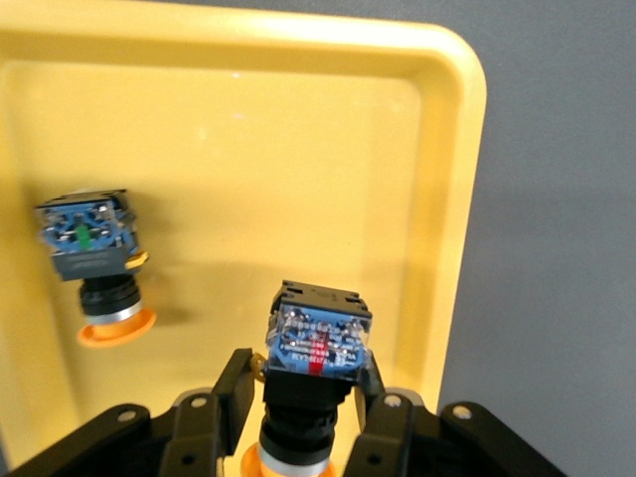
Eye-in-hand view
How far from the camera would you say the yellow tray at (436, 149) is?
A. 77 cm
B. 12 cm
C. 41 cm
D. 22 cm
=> D
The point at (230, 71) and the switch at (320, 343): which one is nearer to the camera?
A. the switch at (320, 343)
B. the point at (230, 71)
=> A
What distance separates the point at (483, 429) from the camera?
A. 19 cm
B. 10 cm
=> B
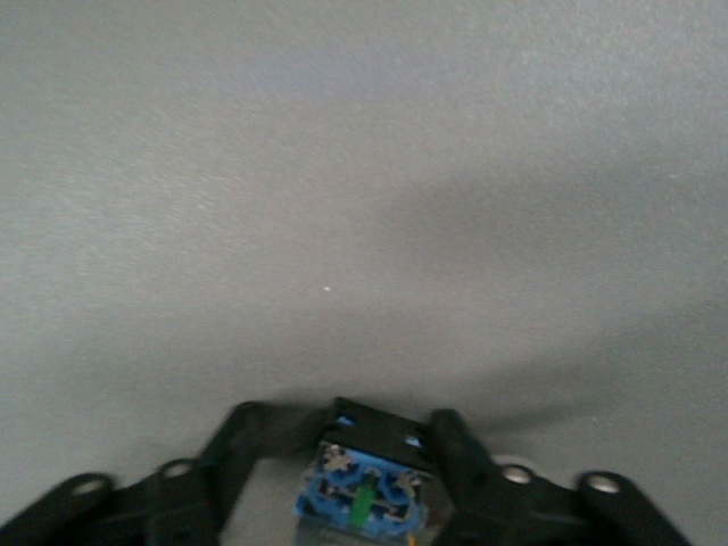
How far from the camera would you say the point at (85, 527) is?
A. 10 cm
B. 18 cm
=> A
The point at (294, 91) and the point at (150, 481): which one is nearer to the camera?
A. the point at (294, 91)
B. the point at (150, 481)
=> B
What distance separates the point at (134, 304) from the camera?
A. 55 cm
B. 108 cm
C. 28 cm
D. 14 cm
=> D
